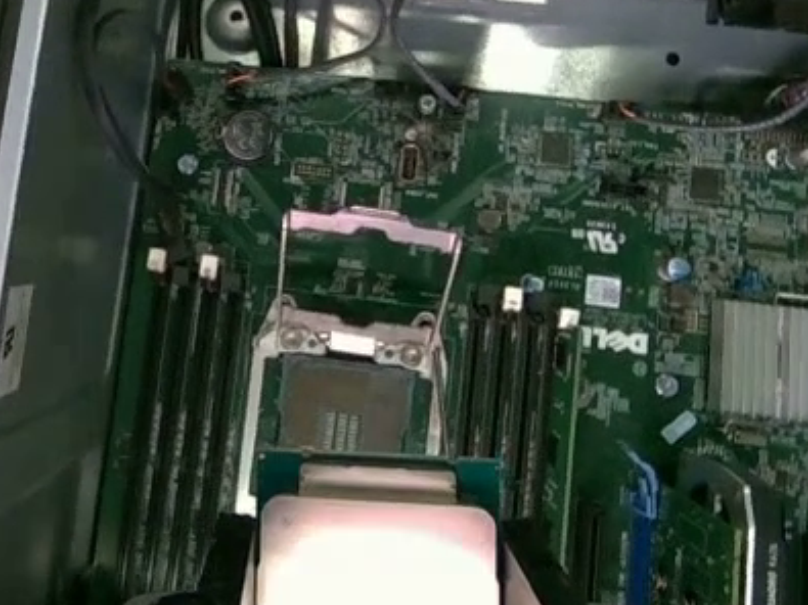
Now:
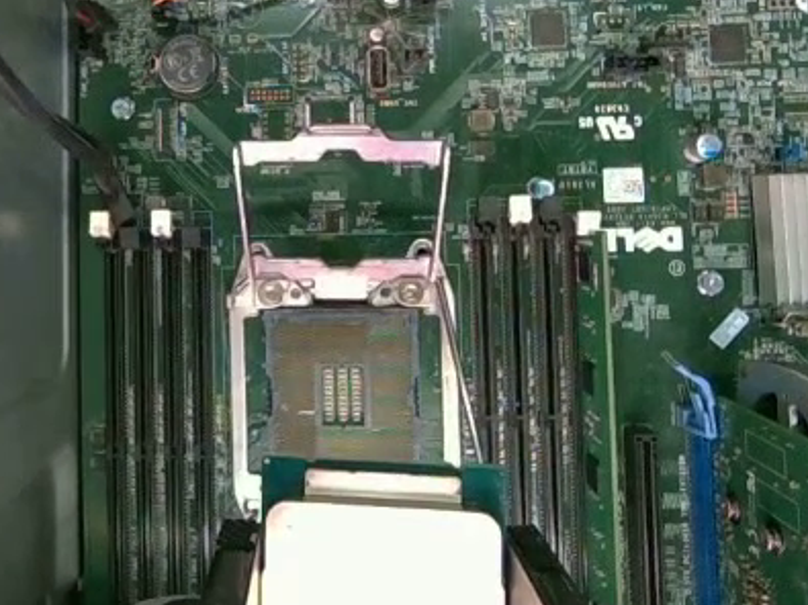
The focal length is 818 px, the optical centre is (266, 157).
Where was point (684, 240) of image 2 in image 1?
[648, 345]
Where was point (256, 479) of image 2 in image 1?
[254, 494]
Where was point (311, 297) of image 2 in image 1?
[326, 348]
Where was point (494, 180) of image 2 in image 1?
[493, 271]
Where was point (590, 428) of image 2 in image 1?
[548, 495]
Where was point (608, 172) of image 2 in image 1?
[591, 278]
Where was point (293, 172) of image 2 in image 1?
[325, 240]
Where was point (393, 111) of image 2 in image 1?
[416, 200]
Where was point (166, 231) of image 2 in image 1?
[212, 274]
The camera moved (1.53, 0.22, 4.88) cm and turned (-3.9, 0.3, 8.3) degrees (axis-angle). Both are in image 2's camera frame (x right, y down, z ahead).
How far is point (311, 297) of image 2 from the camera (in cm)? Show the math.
Match in image 1: (326, 348)
Lens distortion: small
Corrected for the turn = (326, 348) rotated by (3.9, -0.3, -8.3) degrees = (344, 280)
Disparity in x = 344 - 311 = 33 px
Pixels from centre = 344 - 266 = 78 px
Depth = (focal length × move right - pixels from centre × move ahead) / disparity = (818 × 1.53 - 78 × 4.88) / 33 = (1251.54 - 380.64) / 33 = 870.9 / 33 = 26.4 cm
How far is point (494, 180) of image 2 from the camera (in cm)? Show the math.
Match in image 1: (493, 271)
Lens distortion: small
Corrected for the turn = (493, 271) rotated by (3.9, -0.3, -8.3) degrees = (497, 181)
Disparity in x = 497 - 494 = 3 px, too small to triangulate
Depth by eye ≈ 27.2 cm
